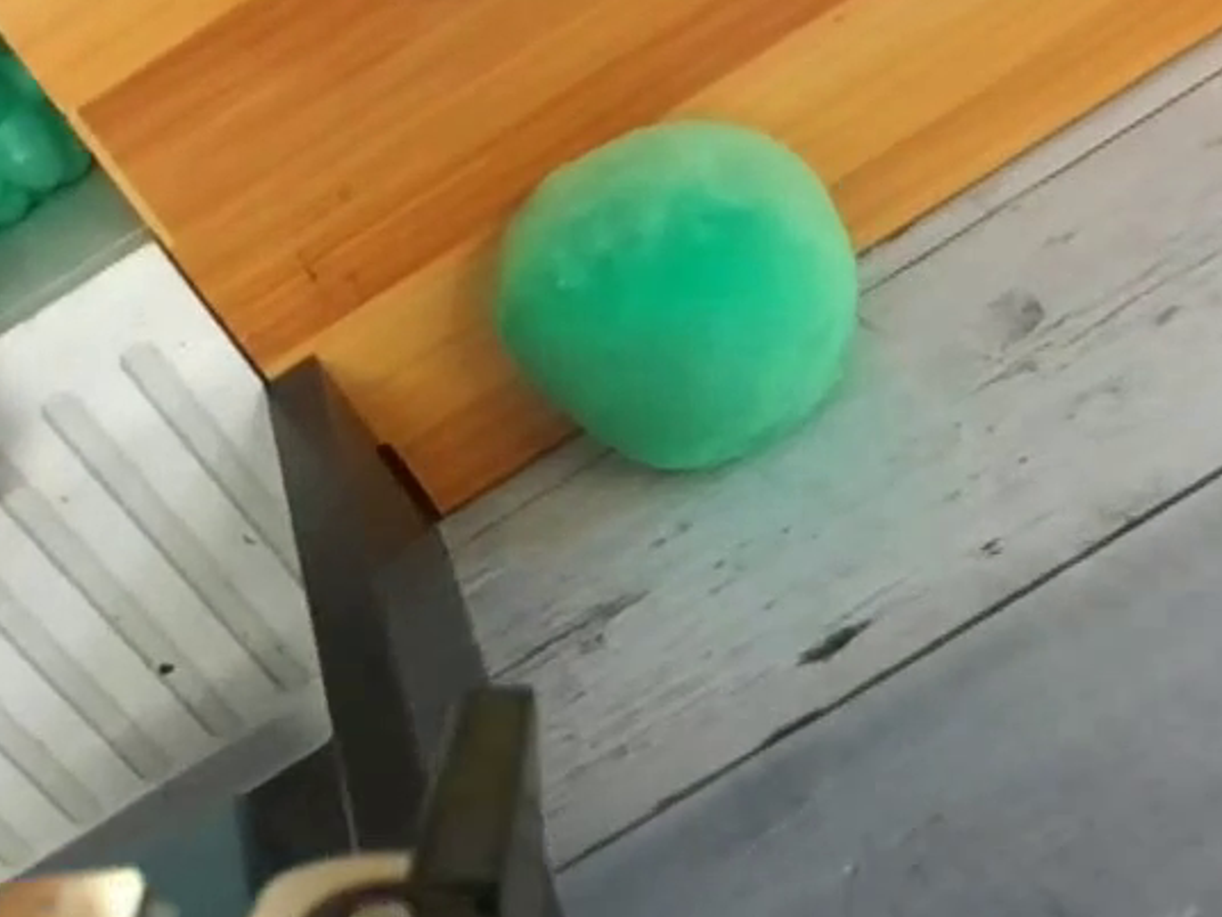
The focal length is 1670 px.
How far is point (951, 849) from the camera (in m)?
0.238
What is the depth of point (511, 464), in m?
0.372
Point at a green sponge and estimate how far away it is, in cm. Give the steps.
Location: (673, 272)
Edges: (602, 148), (760, 447)
Apparent size = √((760 - 602)² + (447 - 148)²) = 338 px
True size ≈ 6.6 cm
Distance = focal length × true size / apparent size = 1670 × 6.6 / 338 = 32.6 cm
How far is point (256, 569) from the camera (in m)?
0.369
